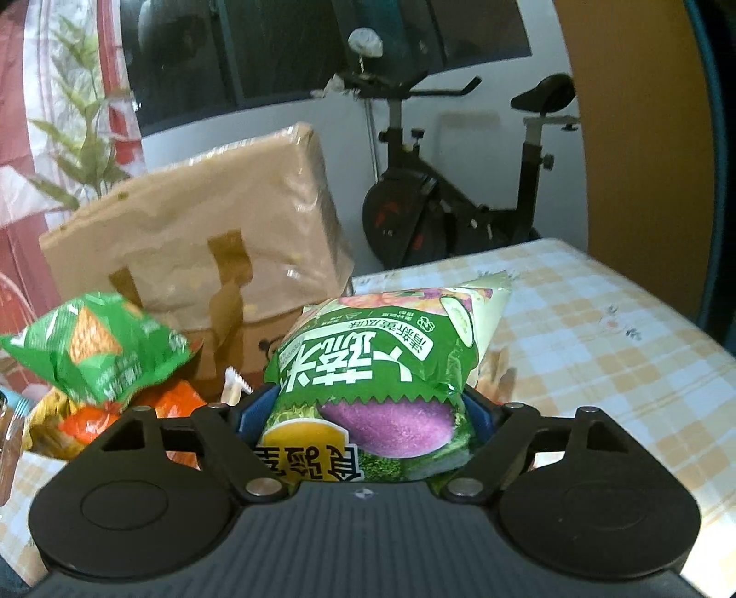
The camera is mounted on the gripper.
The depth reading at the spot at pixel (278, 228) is 23.4 centimeters.
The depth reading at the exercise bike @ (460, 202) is 116.9 centimeters.
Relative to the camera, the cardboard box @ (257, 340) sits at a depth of 27.4 centimeters.
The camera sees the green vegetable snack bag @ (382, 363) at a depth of 10.5 centimeters.
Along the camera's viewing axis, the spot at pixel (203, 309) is 25.9 centimeters out.
